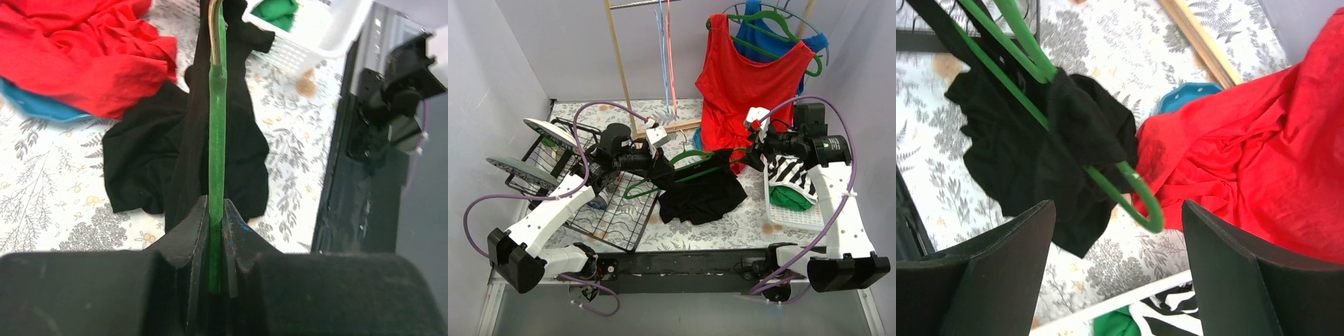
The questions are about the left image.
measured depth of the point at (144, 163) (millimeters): 388
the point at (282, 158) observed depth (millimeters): 447
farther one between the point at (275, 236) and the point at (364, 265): point at (275, 236)
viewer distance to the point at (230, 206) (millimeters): 126
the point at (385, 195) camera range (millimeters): 453
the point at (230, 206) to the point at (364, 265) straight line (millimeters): 94
